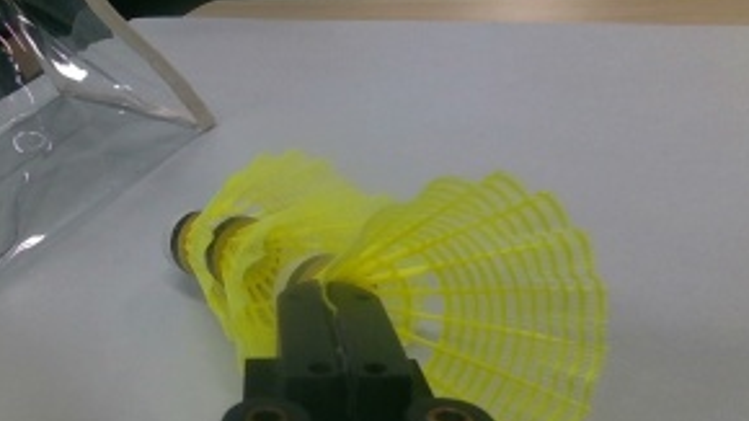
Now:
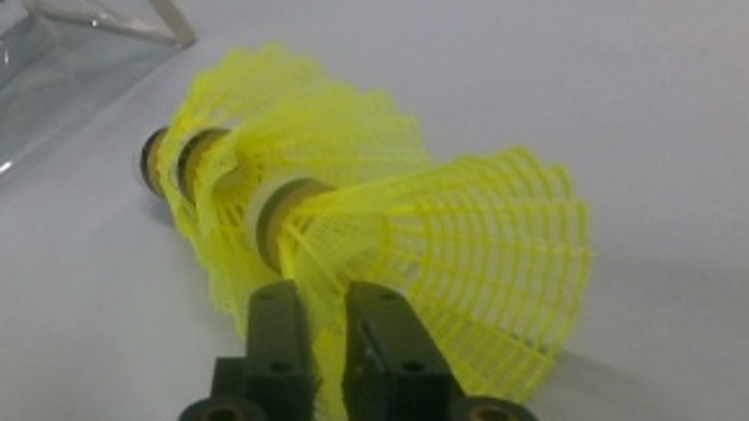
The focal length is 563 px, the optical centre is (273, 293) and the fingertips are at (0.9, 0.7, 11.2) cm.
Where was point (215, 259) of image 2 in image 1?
[241, 333]
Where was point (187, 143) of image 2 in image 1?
[215, 228]
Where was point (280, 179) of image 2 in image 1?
[298, 259]
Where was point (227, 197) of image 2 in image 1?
[250, 276]
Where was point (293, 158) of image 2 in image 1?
[308, 245]
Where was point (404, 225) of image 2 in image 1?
[421, 286]
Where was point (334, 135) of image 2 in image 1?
[342, 225]
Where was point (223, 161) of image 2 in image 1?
[253, 249]
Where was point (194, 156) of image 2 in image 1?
[222, 240]
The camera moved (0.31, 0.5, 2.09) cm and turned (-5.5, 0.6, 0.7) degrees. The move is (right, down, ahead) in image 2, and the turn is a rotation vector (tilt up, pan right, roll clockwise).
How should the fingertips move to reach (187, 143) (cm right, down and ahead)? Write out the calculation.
Match in image 1: (215, 228)
Lens distortion: small
With the camera's turn undone = (215, 228) rotated by (5.5, -0.6, -0.7) degrees = (207, 173)
Parallax in y = 173 - 143 = 30 px
Pixels from centre = 173 - 293 = -120 px
Depth = (focal length * move down - pixels from centre * move ahead) / parallax = (563 * 0.5 - (-120) * 2.09) / 30 = (281.5 - (-250.8)) / 30 = 532.3 / 30 = 17.7 cm
Right of the camera = (x - centre x) * depth / focal length = (187 - 273) * 17.7 / 563 = -2.7 cm
Down from the camera = (y - centre y) * depth / focal length = (143 - 293) * 17.7 / 563 = -4.7 cm
Offset = (right, down, depth) - fingertips = (-2.7, -4.7, 17.7) - (0.9, 0.7, 11.2) = (-3.6, -5.4, 6.5) cm
If I closed now, would that point be between the fingertips? no
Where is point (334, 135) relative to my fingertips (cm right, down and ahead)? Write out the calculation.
Match in image 1: (342, 225)
Lens distortion: small
With the camera's turn undone = (342, 225) rotated by (5.5, -0.6, -0.7) degrees = (336, 169)
Parallax in y = 169 - 135 = 34 px
Pixels from centre = 169 - 293 = -124 px
Depth = (focal length * move down - pixels from centre * move ahead) / parallax = (563 * 0.5 - (-124) * 2.09) / 34 = (281.5 - (-259.16)) / 34 = 540.66 / 34 = 15.9 cm
Right of the camera = (x - centre x) * depth / focal length = (334 - 273) * 15.9 / 563 = 1.7 cm
Down from the camera = (y - centre y) * depth / focal length = (135 - 293) * 15.9 / 563 = -4.5 cm
Offset = (right, down, depth) - fingertips = (1.7, -4.5, 15.9) - (0.9, 0.7, 11.2) = (0.8, -5.2, 4.7) cm
If I closed now, would that point be between the fingertips? no
